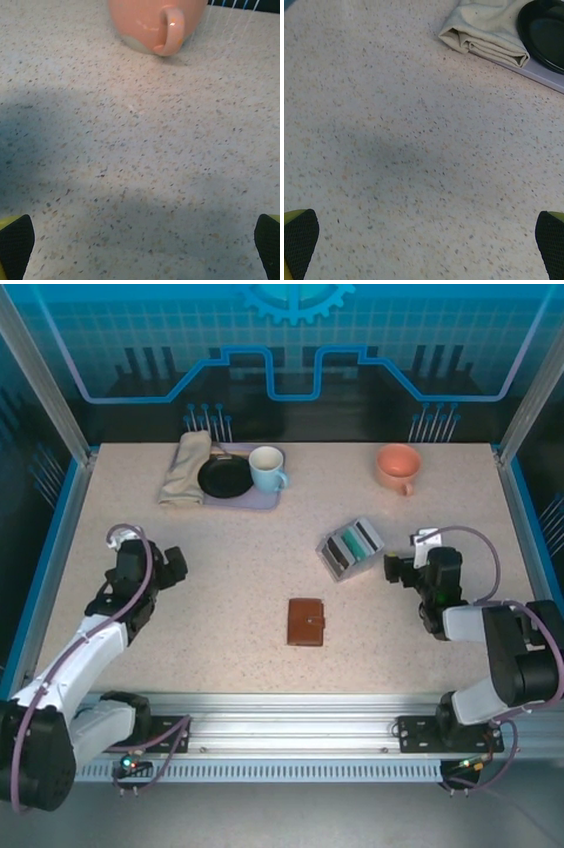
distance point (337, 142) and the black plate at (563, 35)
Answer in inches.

roughly 13.9 inches

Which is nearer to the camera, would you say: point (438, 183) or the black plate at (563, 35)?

point (438, 183)

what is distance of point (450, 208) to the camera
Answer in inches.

roughly 8.5 inches

